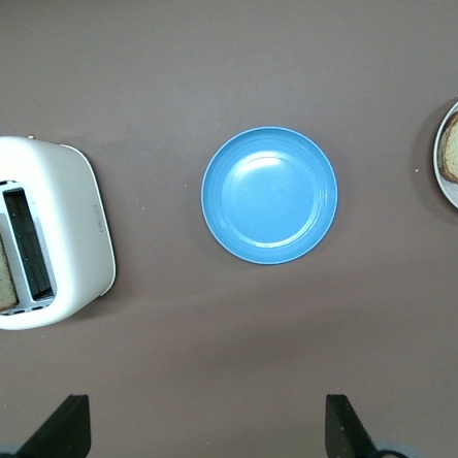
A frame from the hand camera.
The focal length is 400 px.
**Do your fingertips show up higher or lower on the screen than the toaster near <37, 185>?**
The fingertips are lower in the photo.

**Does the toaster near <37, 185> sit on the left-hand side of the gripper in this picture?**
yes

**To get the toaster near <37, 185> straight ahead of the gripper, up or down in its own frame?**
Shift up.

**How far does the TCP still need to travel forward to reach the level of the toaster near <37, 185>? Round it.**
0.29m from the fingertips.

